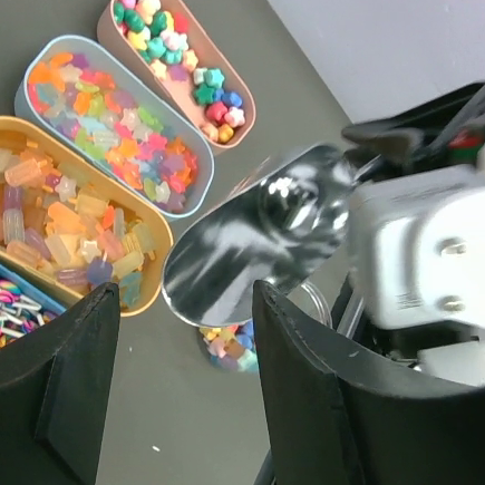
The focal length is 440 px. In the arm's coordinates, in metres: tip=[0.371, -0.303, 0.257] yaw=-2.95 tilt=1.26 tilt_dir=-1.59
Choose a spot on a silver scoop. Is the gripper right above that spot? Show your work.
Silver scoop: at (281, 223)
Going straight down, the gripper lands at: (20, 341)
Error right in the image ≈ 0.054 m
Error up in the image ≈ 0.037 m
Image right, in the arm's axes = (cos(yaw), sin(yaw)) = (cos(-2.95), sin(-2.95)) = (-0.982, -0.190)
Image up, in the arm's axes = (-sin(yaw), cos(yaw)) = (0.190, -0.982)
Move = error right × image right + error up × image up = 0.054 × (-0.982, -0.190) + 0.037 × (0.190, -0.982) = (-0.046, -0.047) m
New position = tip + move = (0.371, -0.303) + (-0.046, -0.047) = (0.325, -0.350) m
Length of the move = √((-0.046)² + (-0.047)²) = 0.066 m
Lined up (within 0.02 m)? 0.066 ≥ 0.02, so no
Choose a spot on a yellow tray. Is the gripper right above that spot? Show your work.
Yellow tray: at (110, 190)
Going straight down, the gripper lands at: (20, 341)
Error right in the image ≈ 0.054 m
Error up in the image ≈ 0.130 m
Image right, in the arm's axes = (cos(yaw), sin(yaw)) = (cos(-2.95), sin(-2.95)) = (-0.982, -0.190)
Image up, in the arm's axes = (-sin(yaw), cos(yaw)) = (0.190, -0.982)
Move = error right × image right + error up × image up = 0.054 × (-0.982, -0.190) + 0.130 × (0.190, -0.982) = (-0.028, -0.138) m
New position = tip + move = (0.371, -0.303) + (-0.028, -0.138) = (0.343, -0.441) m
Length of the move = √((-0.028)² + (-0.138)²) = 0.141 m
Lined up (within 0.02 m)? 0.141 ≥ 0.02, so no
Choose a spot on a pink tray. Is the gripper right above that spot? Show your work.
Pink tray: at (110, 31)
Going straight down, the gripper lands at: (20, 341)
Error right in the image ≈ 0.038 m
Error up in the image ≈ 0.284 m
Image right, in the arm's axes = (cos(yaw), sin(yaw)) = (cos(-2.95), sin(-2.95)) = (-0.982, -0.190)
Image up, in the arm's axes = (-sin(yaw), cos(yaw)) = (0.190, -0.982)
Move = error right × image right + error up × image up = 0.038 × (-0.982, -0.190) + 0.284 × (0.190, -0.982) = (0.017, -0.286) m
New position = tip + move = (0.371, -0.303) + (0.017, -0.286) = (0.388, -0.589) m
Length of the move = √(0.017² + (-0.286)²) = 0.287 m
Lined up (within 0.02 m)? 0.287 ≥ 0.02, so no
